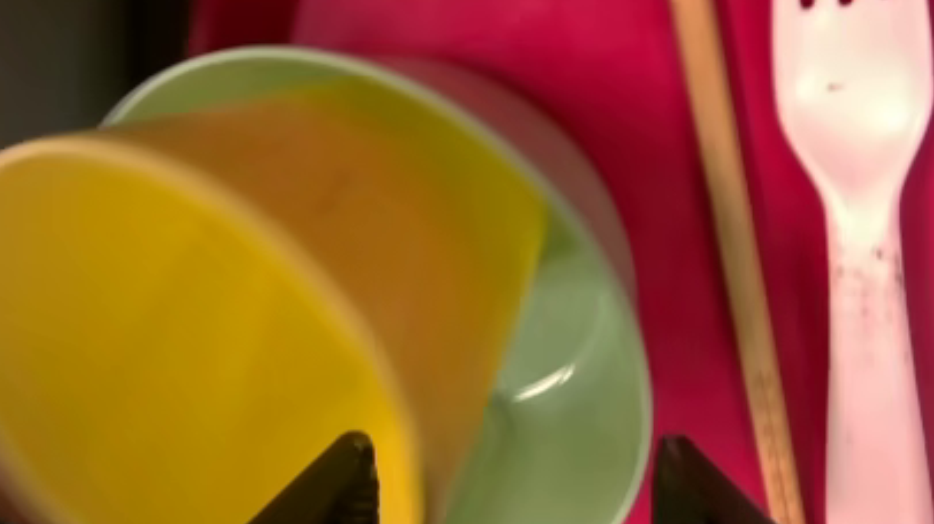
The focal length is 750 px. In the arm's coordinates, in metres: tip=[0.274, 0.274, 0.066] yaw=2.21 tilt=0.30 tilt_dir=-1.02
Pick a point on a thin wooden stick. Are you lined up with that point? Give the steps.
Thin wooden stick: pixel (721, 159)
Where the gripper would land: (602, 260)
Gap right in the picture ≈ 0.020 m
Gap up in the picture ≈ 0.020 m
Picture right, in the arm's axes = (cos(yaw), sin(yaw)) = (cos(2.21), sin(2.21)) = (-0.597, 0.803)
Picture up, in the arm's axes = (-sin(yaw), cos(yaw)) = (-0.803, -0.597)
Move = gap right × picture right + gap up × picture up = 0.020 × (-0.597, 0.803) + 0.020 × (-0.803, -0.597) = (-0.028, 0.004) m
Goal = tip + move = (0.274, 0.274) + (-0.028, 0.004) = (0.246, 0.278) m
Distance to move = √((-0.028)² + 0.004²) = 0.028 m
Lined up (within 0.02 m)? 0.028 ≥ 0.02, so no
